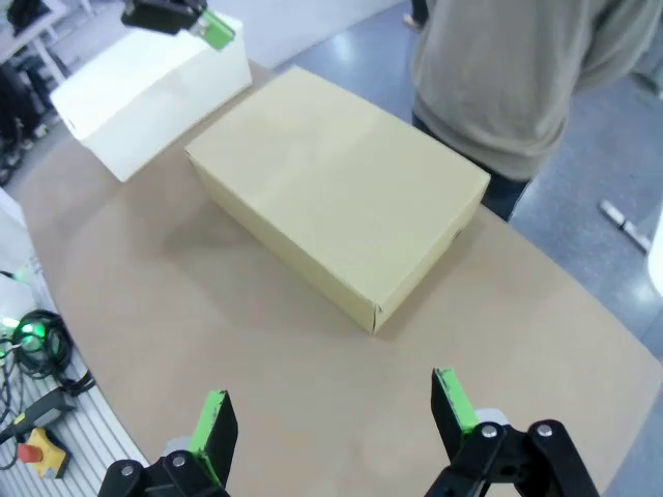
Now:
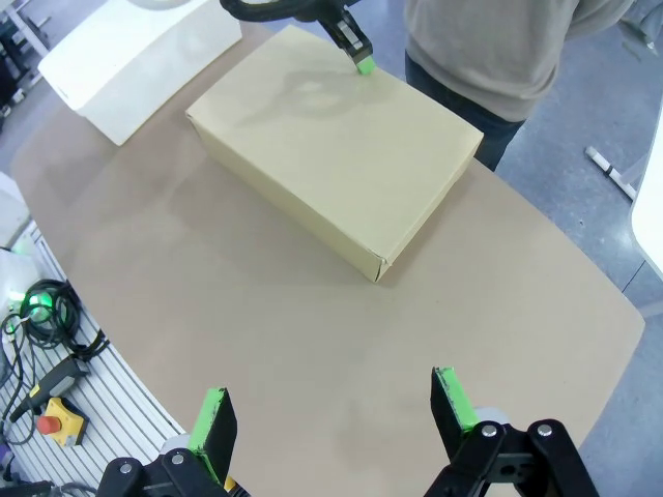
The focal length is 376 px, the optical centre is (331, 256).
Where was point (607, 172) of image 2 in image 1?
[622, 226]
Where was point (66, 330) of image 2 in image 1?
[57, 363]
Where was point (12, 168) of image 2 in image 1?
[21, 196]
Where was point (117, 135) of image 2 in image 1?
[121, 171]
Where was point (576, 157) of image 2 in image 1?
[591, 213]
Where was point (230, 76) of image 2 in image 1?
[232, 114]
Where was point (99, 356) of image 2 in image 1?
[88, 393]
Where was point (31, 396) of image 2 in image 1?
[16, 423]
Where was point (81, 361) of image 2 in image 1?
[69, 395]
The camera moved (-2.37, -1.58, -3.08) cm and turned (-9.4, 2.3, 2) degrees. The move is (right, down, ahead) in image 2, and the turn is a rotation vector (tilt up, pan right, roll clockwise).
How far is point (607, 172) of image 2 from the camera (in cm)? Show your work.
Match in image 1: (622, 226)
Lens distortion: too large to triangulate
Depth by eye ≈ 146.6 cm
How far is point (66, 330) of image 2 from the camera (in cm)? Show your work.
Match in image 1: (57, 363)
Lens distortion: too large to triangulate
Depth by eye ≈ 63.4 cm
